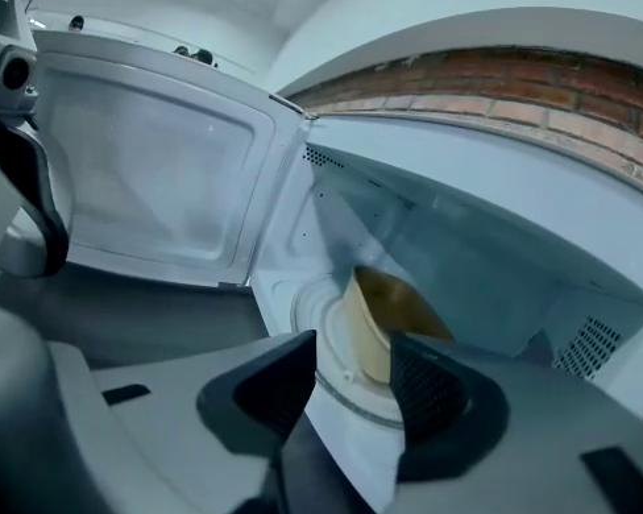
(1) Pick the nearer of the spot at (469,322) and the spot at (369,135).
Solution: Between the spot at (469,322) and the spot at (369,135), the one closer to the camera is the spot at (369,135).
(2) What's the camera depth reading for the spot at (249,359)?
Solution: The distance between the lens and the spot at (249,359) is 3.1 inches.
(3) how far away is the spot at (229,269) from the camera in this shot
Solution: The photo places the spot at (229,269) at a depth of 10.0 inches.
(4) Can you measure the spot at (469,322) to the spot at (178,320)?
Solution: From the spot at (469,322) to the spot at (178,320) it is 14.9 inches.
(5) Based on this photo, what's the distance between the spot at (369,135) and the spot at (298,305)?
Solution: Measured point to point, the spot at (369,135) and the spot at (298,305) are 7.5 inches apart.
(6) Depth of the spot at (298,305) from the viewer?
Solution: From the lens, the spot at (298,305) is about 9.2 inches away.
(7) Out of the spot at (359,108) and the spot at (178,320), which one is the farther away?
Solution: Of the spot at (359,108) and the spot at (178,320), the one sitting further away is the spot at (359,108).
